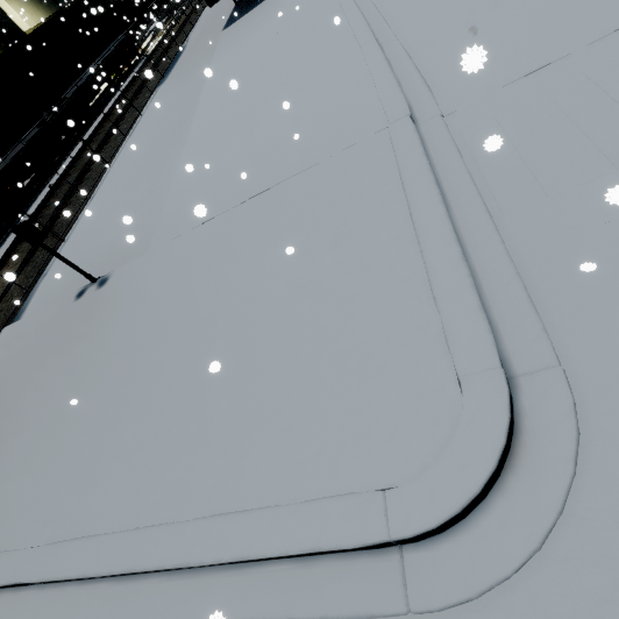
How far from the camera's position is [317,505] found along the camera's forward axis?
2.82 m

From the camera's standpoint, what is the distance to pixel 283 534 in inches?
111

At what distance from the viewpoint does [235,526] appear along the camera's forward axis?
10.1ft

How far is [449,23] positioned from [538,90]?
353 cm

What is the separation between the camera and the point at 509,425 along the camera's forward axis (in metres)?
2.50

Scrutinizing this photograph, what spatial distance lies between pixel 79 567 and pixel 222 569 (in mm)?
1672

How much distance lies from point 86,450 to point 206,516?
95.3 inches

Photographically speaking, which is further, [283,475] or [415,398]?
[283,475]

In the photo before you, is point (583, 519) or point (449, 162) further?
point (449, 162)

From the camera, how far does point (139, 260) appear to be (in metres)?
7.53

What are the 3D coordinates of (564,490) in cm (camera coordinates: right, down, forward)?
(165, 117, 226)

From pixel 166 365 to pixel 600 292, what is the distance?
15.8 feet

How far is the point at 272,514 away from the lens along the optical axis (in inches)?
116

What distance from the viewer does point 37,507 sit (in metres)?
4.63

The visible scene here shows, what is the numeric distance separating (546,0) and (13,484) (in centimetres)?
1067

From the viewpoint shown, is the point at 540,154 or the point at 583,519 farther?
the point at 540,154

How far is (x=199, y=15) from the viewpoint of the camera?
86.5ft

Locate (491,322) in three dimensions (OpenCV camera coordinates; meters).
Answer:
(1.61, 0.13, 3.20)

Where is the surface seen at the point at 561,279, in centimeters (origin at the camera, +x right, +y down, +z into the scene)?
(222, -25, 318)

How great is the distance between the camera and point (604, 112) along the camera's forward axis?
13.2 ft

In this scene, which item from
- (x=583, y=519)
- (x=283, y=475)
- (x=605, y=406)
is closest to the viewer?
(x=583, y=519)

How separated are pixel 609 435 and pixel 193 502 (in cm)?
344

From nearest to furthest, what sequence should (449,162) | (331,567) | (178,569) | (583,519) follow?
(583,519), (331,567), (178,569), (449,162)
